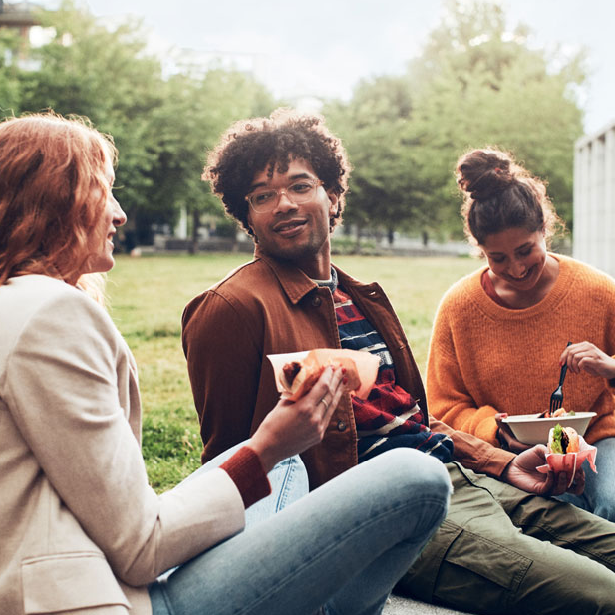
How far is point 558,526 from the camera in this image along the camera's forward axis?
2.88 metres

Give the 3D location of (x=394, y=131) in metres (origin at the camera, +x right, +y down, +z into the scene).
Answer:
(4.15, -8.44, 37.93)

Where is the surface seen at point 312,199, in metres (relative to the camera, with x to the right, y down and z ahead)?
(0.02, -0.40, 2.94)

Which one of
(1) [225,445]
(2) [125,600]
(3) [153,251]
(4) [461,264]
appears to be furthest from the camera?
(3) [153,251]

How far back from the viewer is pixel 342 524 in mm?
1739

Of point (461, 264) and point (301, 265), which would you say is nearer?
point (301, 265)

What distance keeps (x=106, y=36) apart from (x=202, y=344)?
30.9 meters

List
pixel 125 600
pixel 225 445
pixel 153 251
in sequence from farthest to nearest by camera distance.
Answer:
pixel 153 251
pixel 225 445
pixel 125 600

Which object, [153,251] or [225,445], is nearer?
[225,445]

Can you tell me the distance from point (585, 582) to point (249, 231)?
174 centimetres

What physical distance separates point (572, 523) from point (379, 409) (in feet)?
2.72

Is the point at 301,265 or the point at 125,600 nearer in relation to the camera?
the point at 125,600

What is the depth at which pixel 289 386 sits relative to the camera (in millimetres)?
1936

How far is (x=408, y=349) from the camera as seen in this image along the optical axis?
3.01 meters

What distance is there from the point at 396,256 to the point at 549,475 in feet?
110

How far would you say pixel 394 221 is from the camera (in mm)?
39281

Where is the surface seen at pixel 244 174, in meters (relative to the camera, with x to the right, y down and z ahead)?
(-0.24, -0.50, 3.00)

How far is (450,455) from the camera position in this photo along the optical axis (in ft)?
9.87

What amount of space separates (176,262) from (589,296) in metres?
23.6

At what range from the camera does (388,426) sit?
9.08 feet

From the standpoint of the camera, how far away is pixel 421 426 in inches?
113

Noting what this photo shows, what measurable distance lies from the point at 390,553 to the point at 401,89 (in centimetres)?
4347

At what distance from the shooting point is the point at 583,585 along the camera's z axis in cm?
251
